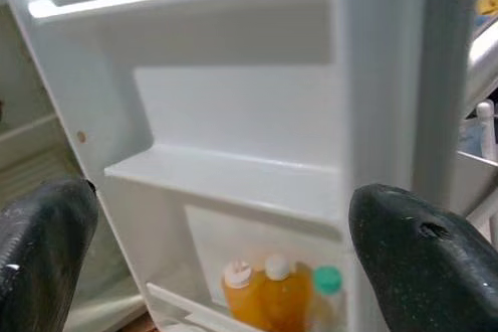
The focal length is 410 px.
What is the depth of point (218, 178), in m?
0.450
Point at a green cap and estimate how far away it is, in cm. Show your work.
Position in the image: (327, 279)
Endpoints: (327, 267), (327, 294)
Span in the image = 294 - 267 = 27 px
Actual span ≈ 2.9 cm
Distance from the camera = focal length * actual span / span in the image = 410 * 2.9 / 27 = 44.0 cm
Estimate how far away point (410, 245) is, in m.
0.076
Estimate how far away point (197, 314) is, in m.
0.623
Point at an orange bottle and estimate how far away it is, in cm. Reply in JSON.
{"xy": [243, 282], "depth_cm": 53.6}
